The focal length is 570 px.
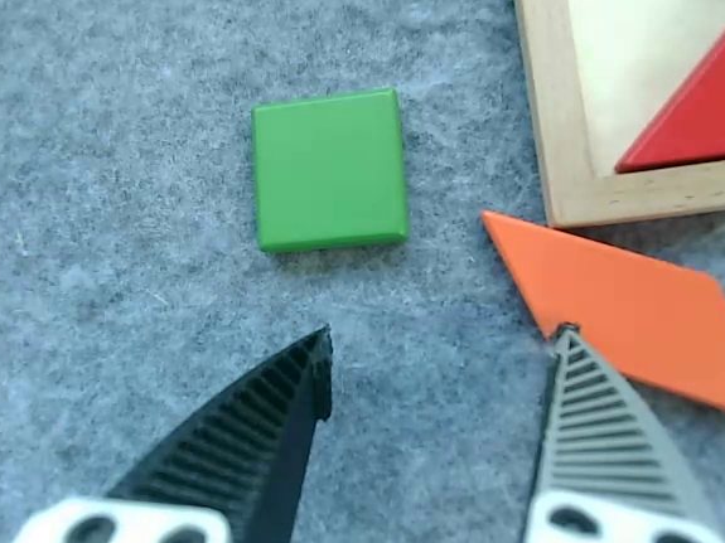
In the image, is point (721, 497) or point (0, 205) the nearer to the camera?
point (721, 497)

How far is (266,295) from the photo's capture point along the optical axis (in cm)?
13.8

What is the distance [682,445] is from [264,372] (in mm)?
90

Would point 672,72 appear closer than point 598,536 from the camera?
No

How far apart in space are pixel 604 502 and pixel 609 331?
0.047m

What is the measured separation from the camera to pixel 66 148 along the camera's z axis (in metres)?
0.147

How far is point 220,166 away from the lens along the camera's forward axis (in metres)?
0.141

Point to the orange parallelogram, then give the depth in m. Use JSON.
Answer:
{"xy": [636, 310], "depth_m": 0.118}

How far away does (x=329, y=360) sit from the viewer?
12.0 cm

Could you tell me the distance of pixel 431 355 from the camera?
0.132m

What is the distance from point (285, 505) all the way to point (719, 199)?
4.10 inches

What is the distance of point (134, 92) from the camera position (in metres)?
0.145

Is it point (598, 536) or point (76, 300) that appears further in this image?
point (76, 300)

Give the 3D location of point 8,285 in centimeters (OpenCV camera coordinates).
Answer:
(-9.1, 0.4, 14.6)

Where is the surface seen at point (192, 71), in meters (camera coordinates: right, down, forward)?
(-0.043, -0.051, 0.144)

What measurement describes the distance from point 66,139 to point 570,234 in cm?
12.7

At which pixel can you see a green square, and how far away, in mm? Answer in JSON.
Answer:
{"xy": [328, 169], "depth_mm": 128}

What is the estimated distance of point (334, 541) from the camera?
13.2 centimetres

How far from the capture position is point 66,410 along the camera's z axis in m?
0.142
